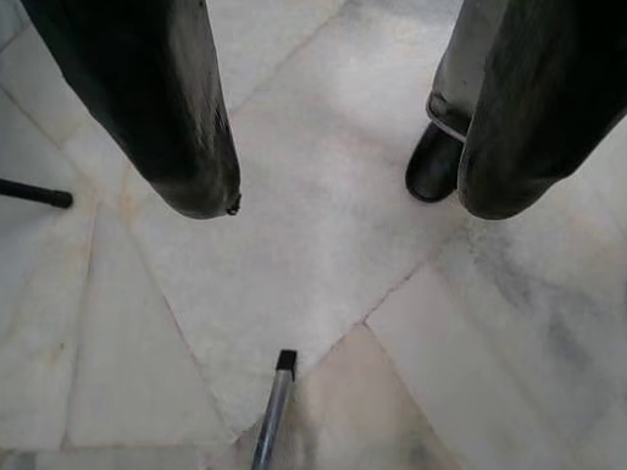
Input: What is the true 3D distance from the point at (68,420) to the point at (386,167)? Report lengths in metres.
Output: 0.526m
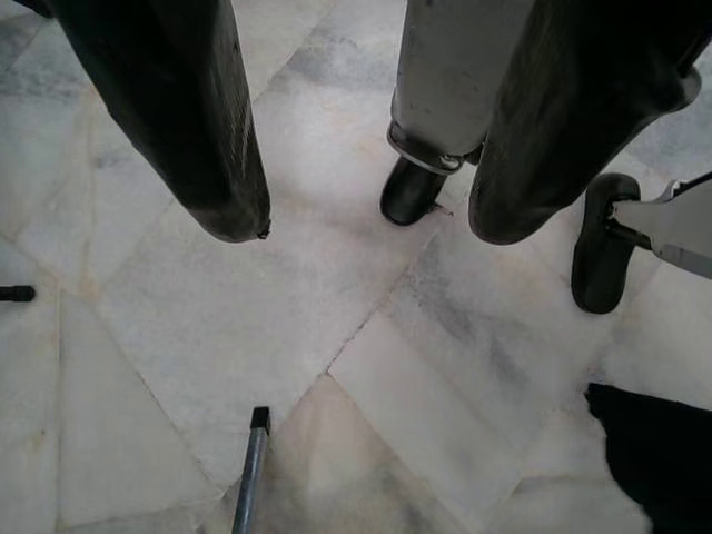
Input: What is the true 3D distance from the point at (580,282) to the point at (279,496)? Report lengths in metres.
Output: 0.489m
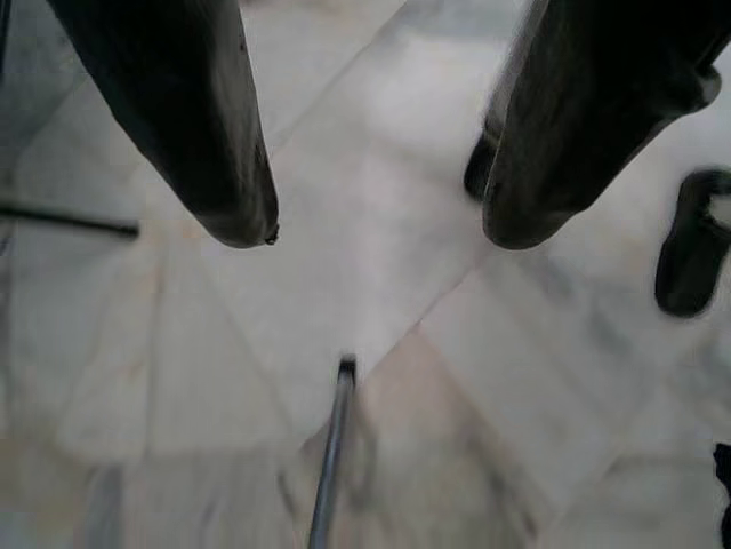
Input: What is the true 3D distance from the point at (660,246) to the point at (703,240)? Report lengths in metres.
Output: 0.043m
